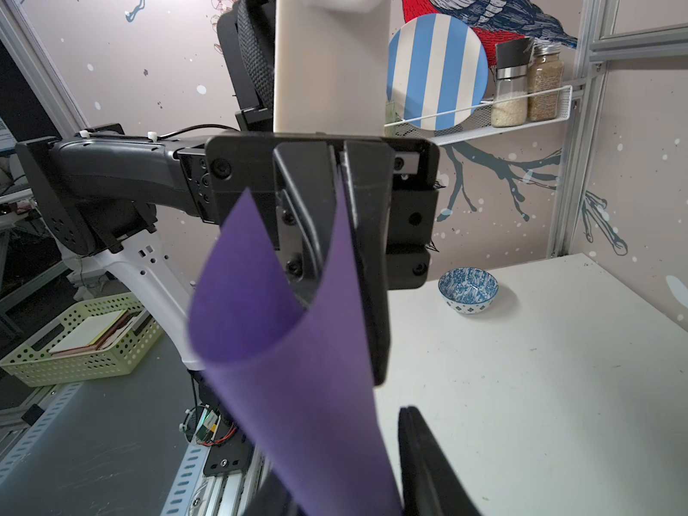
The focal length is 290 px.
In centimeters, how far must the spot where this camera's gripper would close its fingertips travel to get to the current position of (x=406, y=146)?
10.9

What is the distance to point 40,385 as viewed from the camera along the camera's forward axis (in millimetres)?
713

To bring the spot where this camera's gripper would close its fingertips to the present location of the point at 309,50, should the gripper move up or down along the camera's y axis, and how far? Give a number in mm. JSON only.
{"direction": "up", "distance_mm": 123}

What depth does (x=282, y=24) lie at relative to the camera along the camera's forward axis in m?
0.104

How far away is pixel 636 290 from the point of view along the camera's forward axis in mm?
563

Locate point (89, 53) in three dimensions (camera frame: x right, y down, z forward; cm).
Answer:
(-46.2, -34.7, 55.0)

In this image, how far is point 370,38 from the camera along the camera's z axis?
4.29 inches

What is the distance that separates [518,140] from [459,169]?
0.464ft

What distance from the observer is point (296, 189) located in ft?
0.306

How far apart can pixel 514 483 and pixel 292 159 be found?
0.462 meters

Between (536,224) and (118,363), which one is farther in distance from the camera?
(536,224)

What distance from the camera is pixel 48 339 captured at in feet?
2.537

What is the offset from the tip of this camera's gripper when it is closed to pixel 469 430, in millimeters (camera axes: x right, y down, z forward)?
(182, 190, 328)

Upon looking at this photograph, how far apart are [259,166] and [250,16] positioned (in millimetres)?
102

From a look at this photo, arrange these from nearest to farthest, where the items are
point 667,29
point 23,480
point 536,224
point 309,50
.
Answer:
point 309,50, point 667,29, point 23,480, point 536,224

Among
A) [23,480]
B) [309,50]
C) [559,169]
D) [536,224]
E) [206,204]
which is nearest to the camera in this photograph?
[309,50]

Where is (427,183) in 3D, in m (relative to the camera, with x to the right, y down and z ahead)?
(0.041, -0.034, 0.139)

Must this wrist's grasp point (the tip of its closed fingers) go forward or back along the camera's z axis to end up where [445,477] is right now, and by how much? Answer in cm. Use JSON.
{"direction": "back", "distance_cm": 3.0}

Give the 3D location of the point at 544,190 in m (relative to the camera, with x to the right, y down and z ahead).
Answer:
(0.497, -0.156, 0.688)

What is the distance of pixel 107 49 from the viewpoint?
0.548 metres

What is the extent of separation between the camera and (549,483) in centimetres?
35.2

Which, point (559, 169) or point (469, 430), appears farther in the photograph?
point (559, 169)

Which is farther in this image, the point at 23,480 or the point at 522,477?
the point at 23,480

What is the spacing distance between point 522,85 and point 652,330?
46.6 cm

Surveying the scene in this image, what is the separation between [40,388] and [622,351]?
1198mm

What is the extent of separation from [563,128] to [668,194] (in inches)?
9.27

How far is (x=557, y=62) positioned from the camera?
1.588ft
